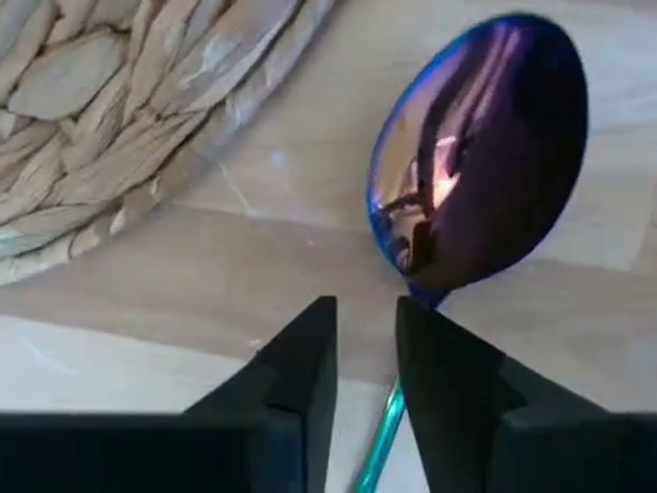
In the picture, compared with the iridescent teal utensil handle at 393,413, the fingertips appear higher.
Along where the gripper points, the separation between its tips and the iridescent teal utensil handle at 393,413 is 16 mm.
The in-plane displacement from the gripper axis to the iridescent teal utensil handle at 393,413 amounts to 10 mm right and 44 mm down.
